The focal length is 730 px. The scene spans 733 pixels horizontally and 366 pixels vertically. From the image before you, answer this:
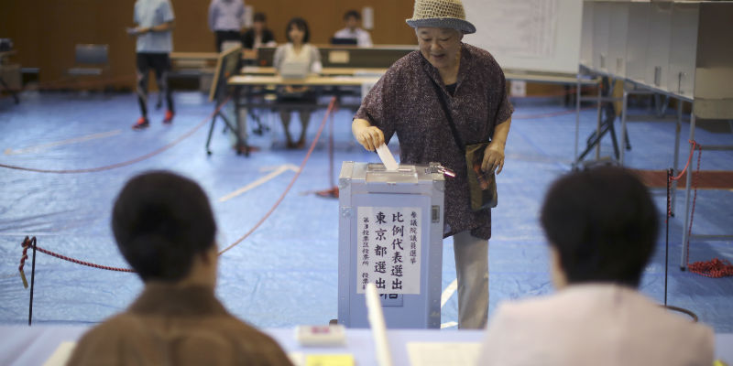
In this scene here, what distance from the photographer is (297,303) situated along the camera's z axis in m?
3.87

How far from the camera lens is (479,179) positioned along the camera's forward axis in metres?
2.75

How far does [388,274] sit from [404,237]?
0.48 feet

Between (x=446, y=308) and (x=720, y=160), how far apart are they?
4.66m

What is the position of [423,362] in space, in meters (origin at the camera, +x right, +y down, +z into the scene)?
(0.14, 0.43, 1.75)

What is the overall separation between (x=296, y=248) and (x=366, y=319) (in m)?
2.17

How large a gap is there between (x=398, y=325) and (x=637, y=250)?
1483 mm

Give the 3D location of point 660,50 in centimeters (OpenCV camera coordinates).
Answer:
(216, -97, 535)

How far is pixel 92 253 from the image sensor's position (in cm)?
464

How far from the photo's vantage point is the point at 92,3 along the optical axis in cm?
1328

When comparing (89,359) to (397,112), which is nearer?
(89,359)

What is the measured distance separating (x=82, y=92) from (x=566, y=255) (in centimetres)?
1294

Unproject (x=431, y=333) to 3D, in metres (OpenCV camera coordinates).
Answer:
(0.17, 0.40, 1.91)

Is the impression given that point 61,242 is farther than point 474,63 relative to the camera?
Yes

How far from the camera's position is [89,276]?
4.21 metres

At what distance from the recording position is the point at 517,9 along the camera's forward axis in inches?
211

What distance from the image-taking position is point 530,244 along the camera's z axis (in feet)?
16.0

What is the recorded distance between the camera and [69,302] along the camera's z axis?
385cm

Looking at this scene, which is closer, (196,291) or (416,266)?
(196,291)

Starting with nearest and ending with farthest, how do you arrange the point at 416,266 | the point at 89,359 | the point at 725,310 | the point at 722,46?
the point at 89,359, the point at 416,266, the point at 725,310, the point at 722,46

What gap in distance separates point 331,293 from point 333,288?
0.07m

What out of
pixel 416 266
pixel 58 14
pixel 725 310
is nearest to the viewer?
pixel 416 266

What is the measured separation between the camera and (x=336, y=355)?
5.86 feet
